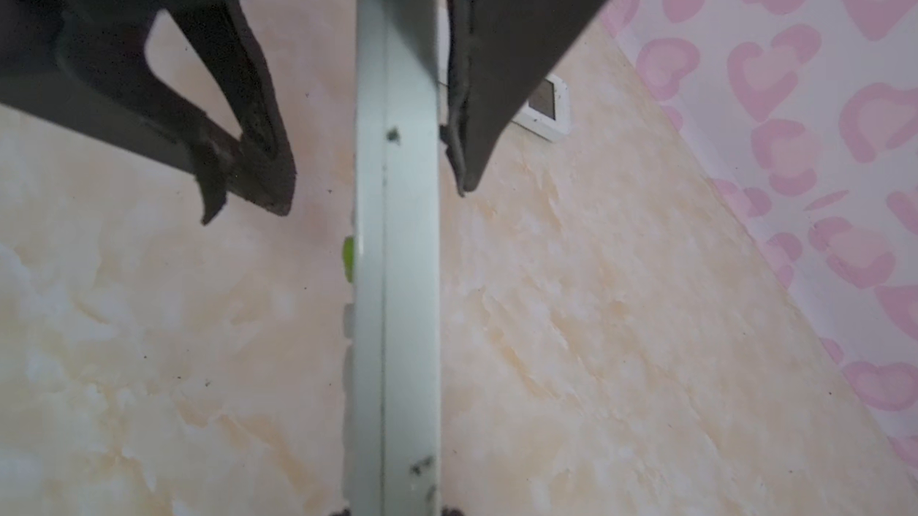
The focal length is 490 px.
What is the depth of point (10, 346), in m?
0.187
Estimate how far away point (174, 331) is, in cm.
21.6
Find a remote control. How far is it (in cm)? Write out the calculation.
Pixel: (395, 318)
Edge pixels: (351, 327), (439, 328)
Apparent size = sqrt((439 - 351)^2 + (328 - 327)^2) = 88 px
Real size: about 1.5 cm
Distance from the camera = focal length * real size / apparent size = 490 * 1.5 / 88 = 8.4 cm
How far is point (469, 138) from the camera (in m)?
0.094
